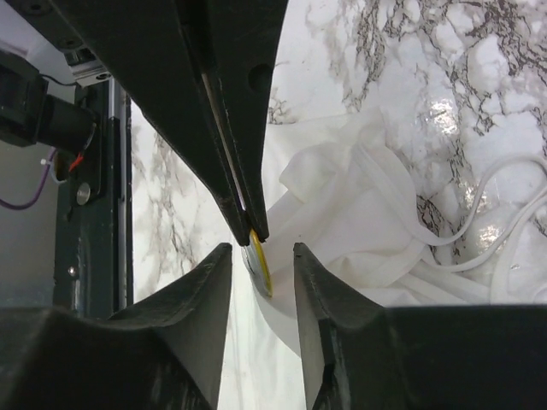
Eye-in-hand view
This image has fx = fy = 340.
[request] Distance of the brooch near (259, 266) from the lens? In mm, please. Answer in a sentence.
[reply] The brooch near (259, 266) appears at a camera distance of 150 mm.
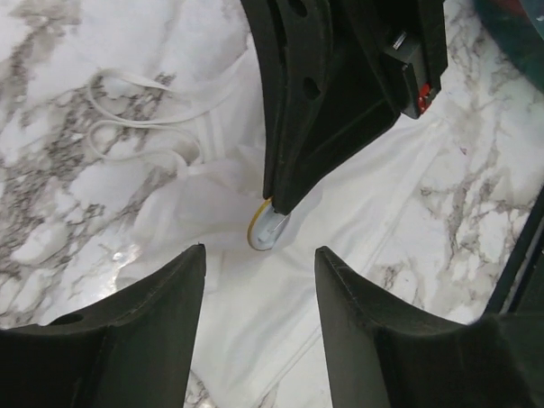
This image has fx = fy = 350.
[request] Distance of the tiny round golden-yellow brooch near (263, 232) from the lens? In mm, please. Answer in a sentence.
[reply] The tiny round golden-yellow brooch near (263, 232) appears at a camera distance of 196 mm.
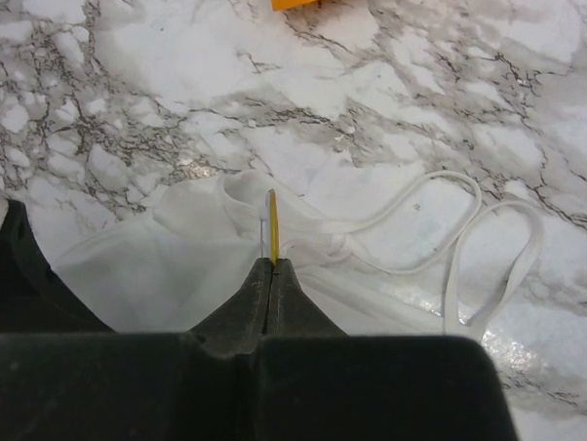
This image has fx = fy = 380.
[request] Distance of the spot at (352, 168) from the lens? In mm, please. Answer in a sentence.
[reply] The spot at (352, 168) appears at a camera distance of 245 mm.
